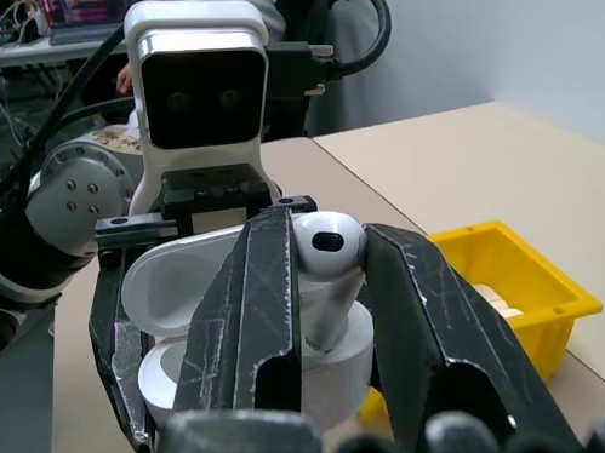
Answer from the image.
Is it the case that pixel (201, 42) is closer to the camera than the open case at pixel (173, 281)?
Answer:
no
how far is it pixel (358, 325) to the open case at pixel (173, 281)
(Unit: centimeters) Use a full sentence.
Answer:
Measured point to point, pixel (358, 325) and the open case at pixel (173, 281) are 4.6 centimeters apart.
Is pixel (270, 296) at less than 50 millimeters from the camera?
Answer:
no
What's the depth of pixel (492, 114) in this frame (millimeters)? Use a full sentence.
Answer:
Measured from the camera, pixel (492, 114) is 863 millimeters away.
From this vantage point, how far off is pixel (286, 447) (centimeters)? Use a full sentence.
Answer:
Pixel (286, 447) lies at roughly 4.6 centimeters from the camera.
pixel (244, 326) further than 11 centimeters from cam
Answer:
no
